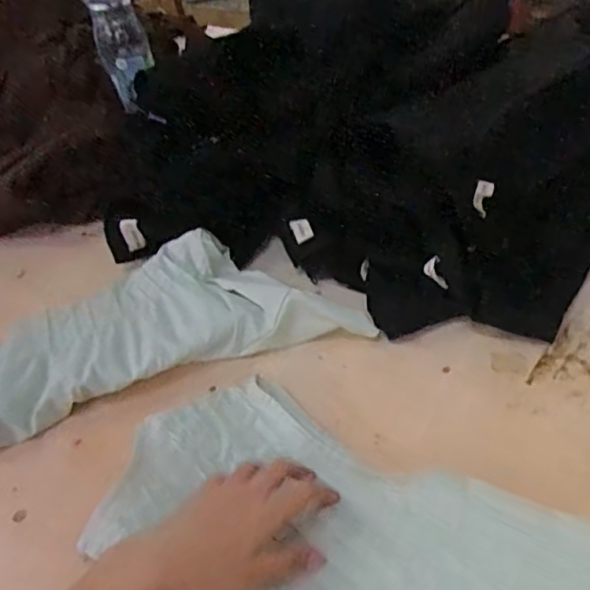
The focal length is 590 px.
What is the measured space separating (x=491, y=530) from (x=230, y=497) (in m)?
0.18

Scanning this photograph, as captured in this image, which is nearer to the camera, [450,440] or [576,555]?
[576,555]

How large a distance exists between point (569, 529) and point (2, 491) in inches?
18.59

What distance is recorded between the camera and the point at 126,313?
2.073 feet

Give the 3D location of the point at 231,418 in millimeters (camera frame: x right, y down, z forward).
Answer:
(-56, 111, 530)

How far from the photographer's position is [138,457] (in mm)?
503

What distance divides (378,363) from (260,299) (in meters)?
0.14

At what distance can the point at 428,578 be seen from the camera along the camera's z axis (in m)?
0.39

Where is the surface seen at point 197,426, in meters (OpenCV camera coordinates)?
(-0.085, 0.115, 0.521)

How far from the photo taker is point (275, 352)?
0.60m

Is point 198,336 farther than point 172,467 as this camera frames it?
Yes

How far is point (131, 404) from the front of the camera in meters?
0.58

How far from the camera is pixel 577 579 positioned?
36.3 cm

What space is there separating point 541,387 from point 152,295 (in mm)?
401

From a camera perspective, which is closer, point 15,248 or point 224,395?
point 224,395

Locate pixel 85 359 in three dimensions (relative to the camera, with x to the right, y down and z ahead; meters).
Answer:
(-0.203, 0.064, 0.594)

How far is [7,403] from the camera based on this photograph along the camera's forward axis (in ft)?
1.87

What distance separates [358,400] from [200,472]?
153 mm

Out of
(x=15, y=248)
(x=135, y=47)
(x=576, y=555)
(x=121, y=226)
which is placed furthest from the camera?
(x=135, y=47)

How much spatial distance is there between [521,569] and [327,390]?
23.6 cm

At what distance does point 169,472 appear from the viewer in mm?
487

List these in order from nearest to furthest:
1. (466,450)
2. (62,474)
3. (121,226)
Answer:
(466,450) → (62,474) → (121,226)

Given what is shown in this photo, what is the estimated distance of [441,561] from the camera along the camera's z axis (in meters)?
0.40
